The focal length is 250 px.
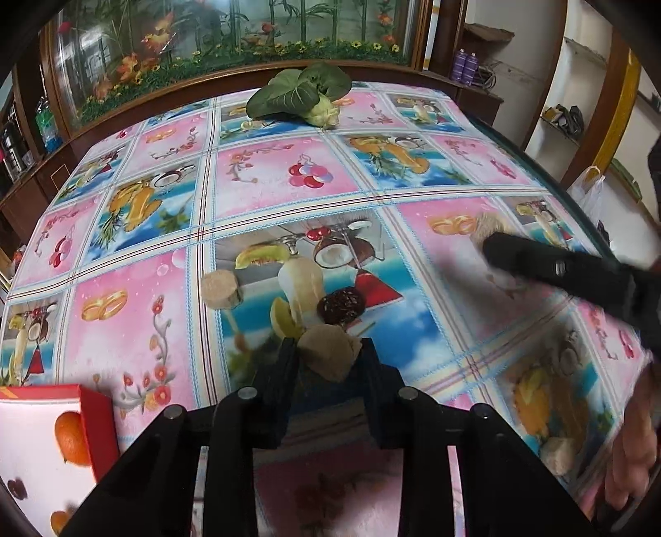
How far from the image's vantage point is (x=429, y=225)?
19.0 centimetres

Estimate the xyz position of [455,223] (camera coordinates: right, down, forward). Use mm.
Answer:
(109, -48, 195)

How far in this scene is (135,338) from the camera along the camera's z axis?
0.407 ft

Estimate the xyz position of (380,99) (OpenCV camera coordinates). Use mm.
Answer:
(92, -312, 356)

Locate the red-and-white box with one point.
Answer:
[49,446]

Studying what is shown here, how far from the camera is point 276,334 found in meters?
0.135

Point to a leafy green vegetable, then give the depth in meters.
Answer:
(301,93), 0.253 meters

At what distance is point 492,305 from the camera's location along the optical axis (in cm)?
15.1

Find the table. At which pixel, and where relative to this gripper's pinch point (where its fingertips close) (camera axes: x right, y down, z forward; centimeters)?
[413, 144], offset (10.9, -20.6, 15.0)

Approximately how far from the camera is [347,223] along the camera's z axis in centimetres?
18.4

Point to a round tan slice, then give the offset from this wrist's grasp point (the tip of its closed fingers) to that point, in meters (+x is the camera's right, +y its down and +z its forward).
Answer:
(221, 289), offset (-0.059, -0.029, 0.004)

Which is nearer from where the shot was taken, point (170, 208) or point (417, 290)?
point (417, 290)

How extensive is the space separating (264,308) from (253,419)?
81 mm

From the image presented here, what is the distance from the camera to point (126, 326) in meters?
0.127

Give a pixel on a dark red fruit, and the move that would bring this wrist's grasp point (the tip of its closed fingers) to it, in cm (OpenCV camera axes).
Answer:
(341,305), offset (0.7, -2.1, 0.1)

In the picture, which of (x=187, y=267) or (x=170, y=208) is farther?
(x=170, y=208)

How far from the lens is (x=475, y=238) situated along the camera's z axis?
0.186m

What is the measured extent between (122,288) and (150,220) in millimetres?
71

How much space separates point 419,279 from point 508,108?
5.462 feet

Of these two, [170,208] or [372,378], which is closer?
[372,378]

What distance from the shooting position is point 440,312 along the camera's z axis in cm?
14.6

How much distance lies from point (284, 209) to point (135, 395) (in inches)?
6.58
